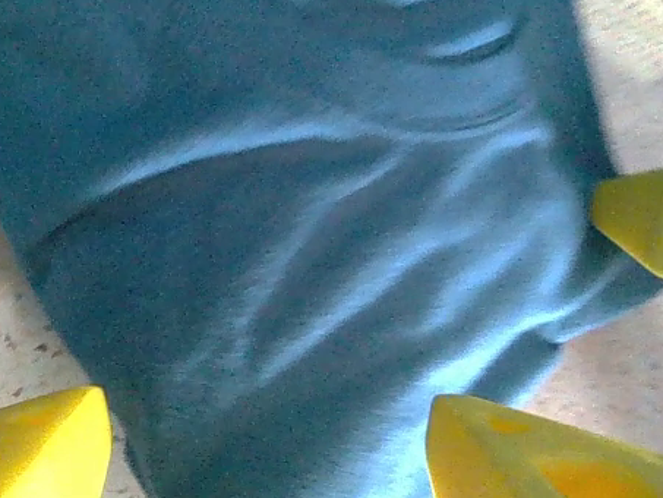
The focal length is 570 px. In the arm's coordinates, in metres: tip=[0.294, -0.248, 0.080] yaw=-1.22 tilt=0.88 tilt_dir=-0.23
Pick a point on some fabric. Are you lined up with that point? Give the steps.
Fabric: pixel (286, 170)
Spot straight below the gripper: (173, 403)
Gap right in the picture: about 0.026 m
Gap up in the picture: about 0.056 m
Picture right, in the arm's axes = (cos(yaw), sin(yaw)) = (cos(-1.22), sin(-1.22)) = (0.344, -0.939)
Picture up, in the arm's axes = (-sin(yaw), cos(yaw)) = (0.939, 0.344)
Move = gap right * picture right + gap up * picture up = 0.026 * (0.344, -0.939) + 0.056 * (0.939, 0.344) = (0.062, -0.005) m
Target = tip + move = (0.294, -0.248) + (0.062, -0.005) = (0.356, -0.253) m
Length of the move = sqrt(0.062^2 + (-0.005)^2) = 0.062 m
Lined up (within 0.02 m)? 0.062 >= 0.02, so no
